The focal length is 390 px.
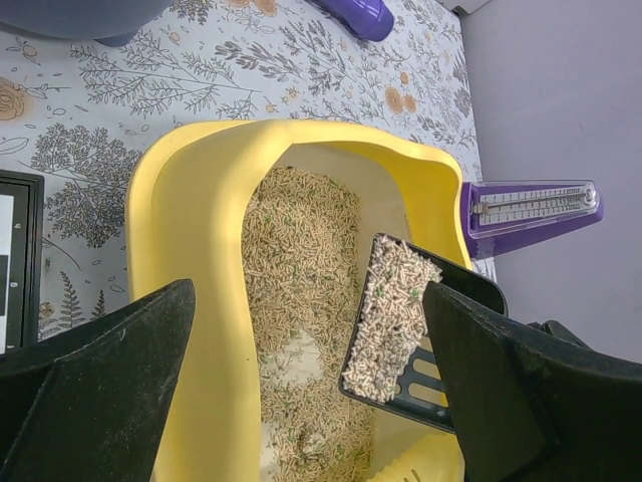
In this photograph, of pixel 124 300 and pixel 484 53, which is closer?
pixel 124 300

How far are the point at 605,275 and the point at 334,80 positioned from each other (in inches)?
20.30

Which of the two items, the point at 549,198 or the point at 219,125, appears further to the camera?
the point at 549,198

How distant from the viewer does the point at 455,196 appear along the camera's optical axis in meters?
0.327

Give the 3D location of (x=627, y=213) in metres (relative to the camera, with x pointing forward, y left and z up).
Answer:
(0.591, -0.478, 0.048)

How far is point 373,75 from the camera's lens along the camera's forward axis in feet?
1.755

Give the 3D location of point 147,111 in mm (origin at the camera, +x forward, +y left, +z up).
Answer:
(320, 135, 109)

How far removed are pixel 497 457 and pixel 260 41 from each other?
425mm

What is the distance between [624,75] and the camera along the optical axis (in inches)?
23.43

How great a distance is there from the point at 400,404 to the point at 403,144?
0.184 metres

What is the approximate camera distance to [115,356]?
91mm

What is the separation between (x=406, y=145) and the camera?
0.300 m

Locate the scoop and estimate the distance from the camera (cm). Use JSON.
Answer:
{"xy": [399, 319], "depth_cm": 23.3}

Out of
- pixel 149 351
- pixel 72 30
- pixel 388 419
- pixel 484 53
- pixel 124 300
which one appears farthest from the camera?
pixel 484 53

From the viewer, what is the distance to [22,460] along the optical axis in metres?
0.066

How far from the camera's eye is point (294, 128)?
212mm

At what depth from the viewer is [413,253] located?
0.246m

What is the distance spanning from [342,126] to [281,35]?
24.5 centimetres
